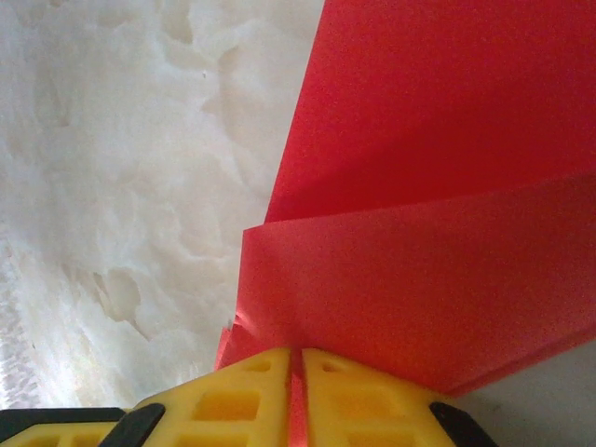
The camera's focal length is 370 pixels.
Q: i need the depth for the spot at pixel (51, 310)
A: 8.4 inches
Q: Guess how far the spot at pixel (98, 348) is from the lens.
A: 7.1 inches
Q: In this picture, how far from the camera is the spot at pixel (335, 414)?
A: 2.4 inches
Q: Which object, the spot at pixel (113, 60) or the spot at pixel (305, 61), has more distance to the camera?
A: the spot at pixel (113, 60)
